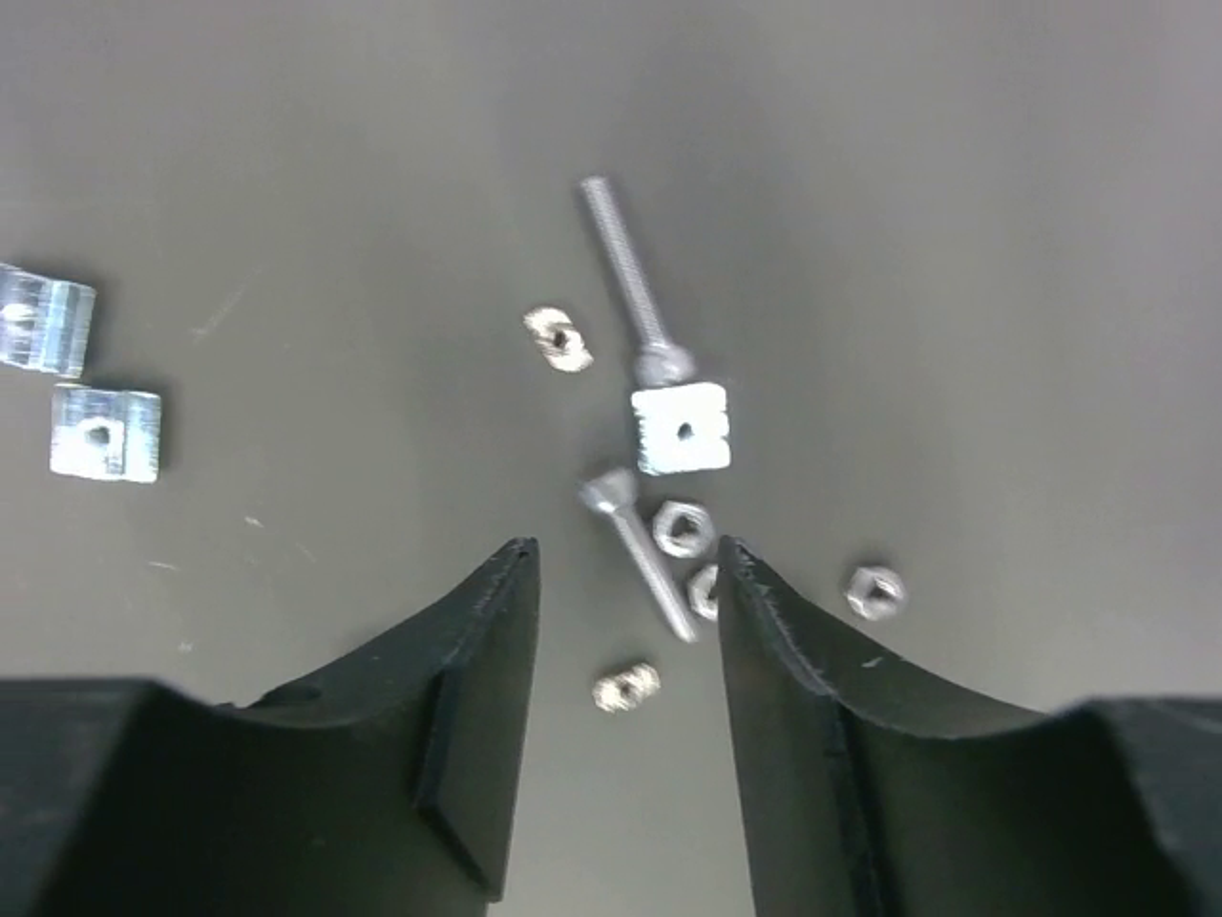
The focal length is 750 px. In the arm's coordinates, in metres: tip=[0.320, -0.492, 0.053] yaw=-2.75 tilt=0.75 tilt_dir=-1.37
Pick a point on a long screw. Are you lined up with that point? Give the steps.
Long screw: pixel (629, 268)
Where the gripper would land if lowered vertically: (604, 521)
Offset right in the image ≈ 0.006 m
Offset up in the image ≈ 0.058 m
Image right, in the arm's axes = (cos(yaw), sin(yaw)) = (cos(-2.75), sin(-2.75)) = (-0.924, -0.382)
Image up, in the arm's axes = (-sin(yaw), cos(yaw)) = (0.382, -0.924)
Move = offset right × image right + offset up × image up = 0.006 × (-0.924, -0.382) + 0.058 × (0.382, -0.924) = (0.017, -0.056) m
New position = tip + move = (0.320, -0.492) + (0.017, -0.056) = (0.337, -0.548) m
Length of the move = √(0.017² + (-0.056)²) = 0.059 m
Lined up (within 0.02 m)? 0.059 ≥ 0.02, so no
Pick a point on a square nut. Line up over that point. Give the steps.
Square nut: pixel (682, 430)
Where the gripper would land if lowered vertically: (604, 521)
Offset right in the image ≈ 0.019 m
Offset up in the image ≈ 0.022 m
Image right, in the arm's axes = (cos(yaw), sin(yaw)) = (cos(-2.75), sin(-2.75)) = (-0.924, -0.382)
Image up, in the arm's axes = (-sin(yaw), cos(yaw)) = (0.382, -0.924)
Move = offset right × image right + offset up × image up = 0.019 × (-0.924, -0.382) + 0.022 × (0.382, -0.924) = (-0.009, -0.028) m
New position = tip + move = (0.320, -0.492) + (-0.009, -0.028) = (0.311, -0.520) m
Length of the move = √((-0.009)² + (-0.028)²) = 0.029 m
Lined up before the move (within 0.02 m)? 0.029 ≥ 0.02, so no
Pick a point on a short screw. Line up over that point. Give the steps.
Short screw: pixel (640, 558)
Where the gripper would land if lowered vertically: (604, 521)
Offset right in the image ≈ 0.009 m
Offset up in the image ≈ -0.010 m
Image right, in the arm's axes = (cos(yaw), sin(yaw)) = (cos(-2.75), sin(-2.75)) = (-0.924, -0.382)
Image up, in the arm's axes = (-sin(yaw), cos(yaw)) = (0.382, -0.924)
Move = offset right × image right + offset up × image up = 0.009 × (-0.924, -0.382) + (-0.010) × (0.382, -0.924) = (-0.012, 0.006) m
New position = tip + move = (0.320, -0.492) + (-0.012, 0.006) = (0.308, -0.486) m
Length of the move = √((-0.012)² + 0.006²) = 0.013 m
Lined up before the move (within 0.02 m)? 0.013 < 0.02, so yes
